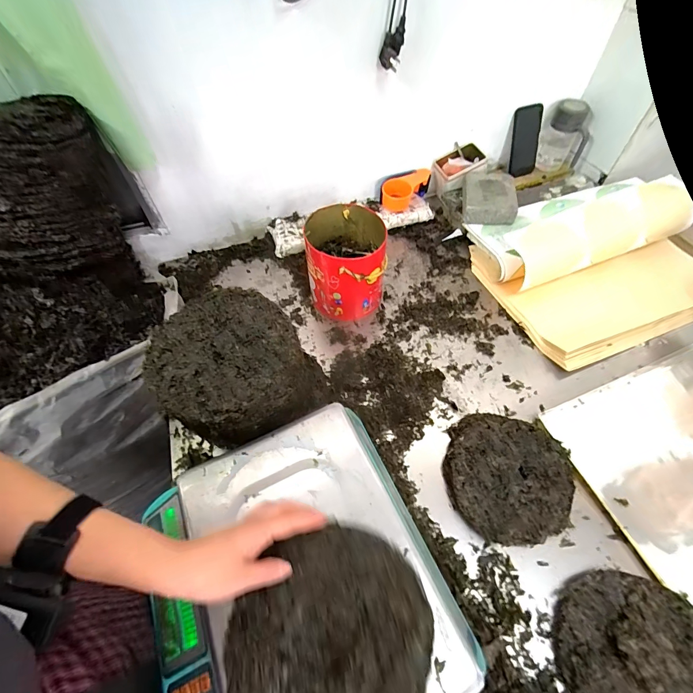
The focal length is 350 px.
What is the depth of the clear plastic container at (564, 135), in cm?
96.5
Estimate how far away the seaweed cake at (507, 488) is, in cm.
57.6
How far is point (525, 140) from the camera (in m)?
0.970
